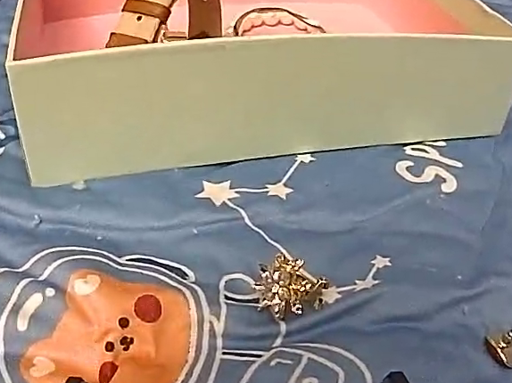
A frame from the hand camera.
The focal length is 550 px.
If paper is unrolled rightward across the image from beyond both, which of the brown-strap watch @ column 143, row 20 or the small gold charm @ column 286, row 289 vanishes under it first? the brown-strap watch
Starting at the brown-strap watch @ column 143, row 20 in the picture, which direction, right or left, leads horizontally to the small gold charm @ column 286, row 289? right
